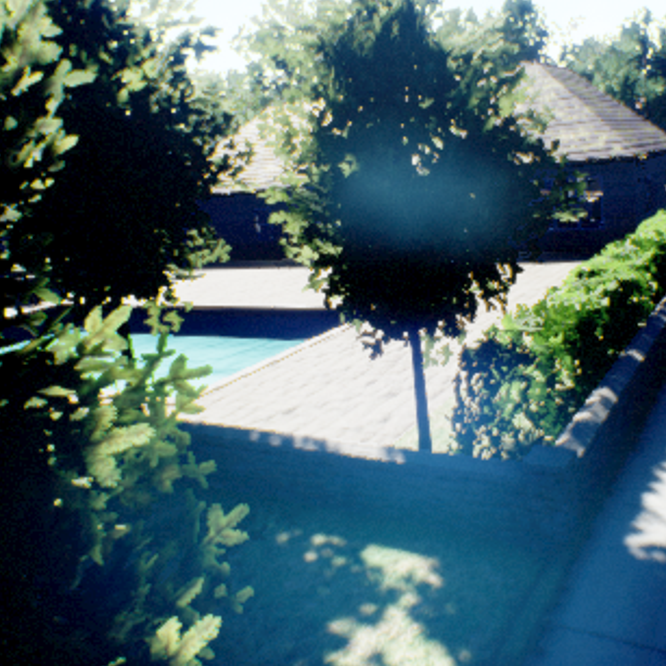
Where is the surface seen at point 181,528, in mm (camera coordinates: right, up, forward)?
(-1786, -2333, 8875)

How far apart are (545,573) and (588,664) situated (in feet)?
4.17

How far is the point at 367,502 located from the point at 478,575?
183 cm

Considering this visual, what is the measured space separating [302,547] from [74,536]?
3.42 metres

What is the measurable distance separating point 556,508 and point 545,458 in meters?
0.51

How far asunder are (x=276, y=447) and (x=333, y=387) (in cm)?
452

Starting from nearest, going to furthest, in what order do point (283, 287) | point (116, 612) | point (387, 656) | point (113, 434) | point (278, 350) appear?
1. point (113, 434)
2. point (116, 612)
3. point (387, 656)
4. point (278, 350)
5. point (283, 287)

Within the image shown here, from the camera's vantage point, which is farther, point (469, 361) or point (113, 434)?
point (469, 361)

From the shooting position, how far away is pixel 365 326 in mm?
17983

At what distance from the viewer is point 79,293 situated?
11.4m

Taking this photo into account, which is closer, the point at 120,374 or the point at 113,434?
the point at 113,434

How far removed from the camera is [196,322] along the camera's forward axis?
24186 mm

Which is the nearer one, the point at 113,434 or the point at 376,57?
the point at 113,434

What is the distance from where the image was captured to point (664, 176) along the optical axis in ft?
96.1

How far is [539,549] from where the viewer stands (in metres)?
7.18

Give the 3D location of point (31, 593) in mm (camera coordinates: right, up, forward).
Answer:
(-1908, -1656, 4862)

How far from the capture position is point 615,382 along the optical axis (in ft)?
30.1

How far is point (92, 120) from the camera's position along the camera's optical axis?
11.2 meters

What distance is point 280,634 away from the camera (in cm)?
660

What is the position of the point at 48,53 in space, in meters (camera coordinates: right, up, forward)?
(-1.73, 1.73, 4.38)

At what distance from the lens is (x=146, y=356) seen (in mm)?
4859

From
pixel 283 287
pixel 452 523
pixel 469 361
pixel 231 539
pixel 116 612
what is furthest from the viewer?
pixel 283 287

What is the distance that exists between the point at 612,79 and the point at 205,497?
195 feet
